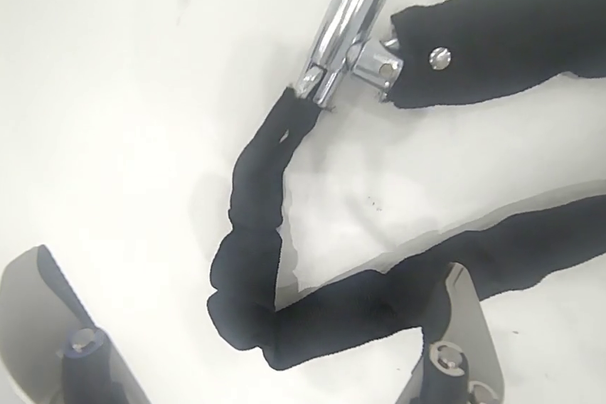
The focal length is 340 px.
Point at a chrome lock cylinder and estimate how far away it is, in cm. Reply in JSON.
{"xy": [351, 35], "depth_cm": 13.1}
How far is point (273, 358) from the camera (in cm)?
19.8
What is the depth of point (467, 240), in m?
0.148
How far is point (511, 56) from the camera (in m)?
0.117
